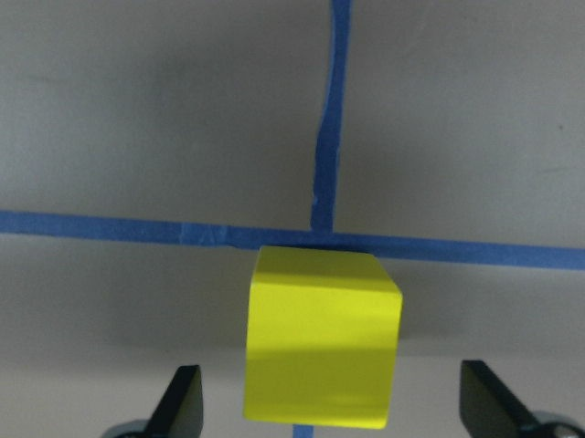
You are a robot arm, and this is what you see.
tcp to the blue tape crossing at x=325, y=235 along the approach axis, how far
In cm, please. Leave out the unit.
3.2
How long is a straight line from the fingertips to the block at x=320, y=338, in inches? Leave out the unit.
1.1
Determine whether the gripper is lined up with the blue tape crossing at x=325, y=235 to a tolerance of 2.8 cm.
No
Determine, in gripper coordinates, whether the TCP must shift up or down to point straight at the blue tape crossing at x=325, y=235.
up
